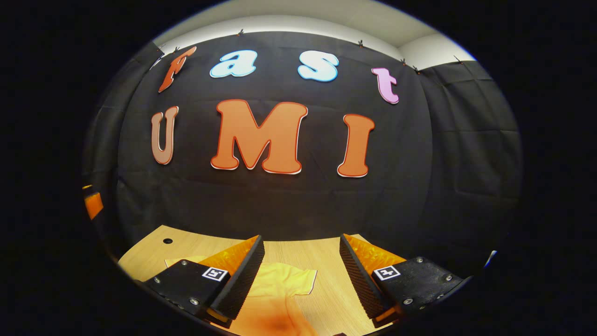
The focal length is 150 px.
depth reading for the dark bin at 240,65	Can't see any dark bin
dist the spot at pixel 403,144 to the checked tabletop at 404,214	Not in the image
